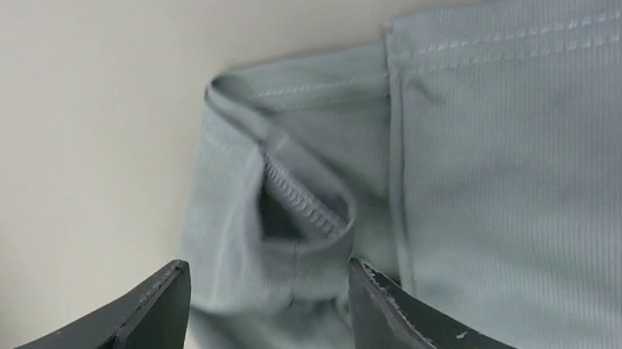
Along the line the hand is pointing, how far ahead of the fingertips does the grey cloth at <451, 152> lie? about 3.7 cm
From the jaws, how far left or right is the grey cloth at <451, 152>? 6.4 cm to the right
